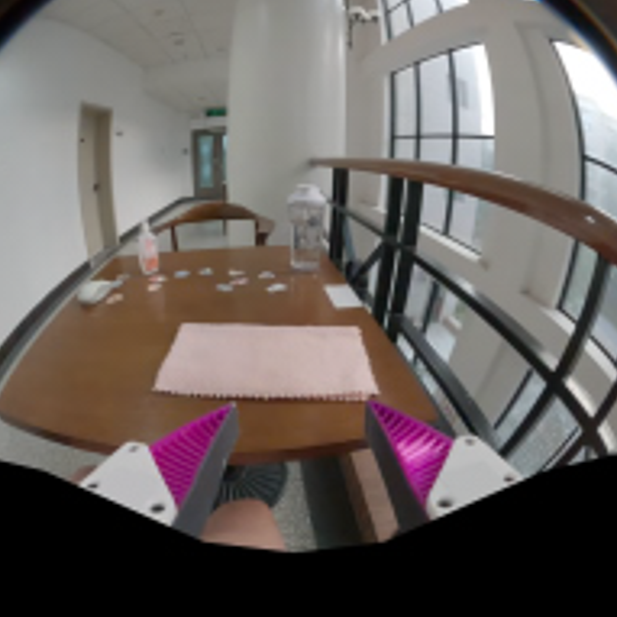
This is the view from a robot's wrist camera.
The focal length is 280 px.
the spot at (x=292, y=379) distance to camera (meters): 0.4
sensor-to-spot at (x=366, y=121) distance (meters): 5.6
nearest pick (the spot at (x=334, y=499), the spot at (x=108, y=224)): spot at (x=334, y=499)
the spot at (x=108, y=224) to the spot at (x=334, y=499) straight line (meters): 4.5
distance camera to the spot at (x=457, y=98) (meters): 3.4
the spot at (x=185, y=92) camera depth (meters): 4.3
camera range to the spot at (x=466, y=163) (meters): 3.9
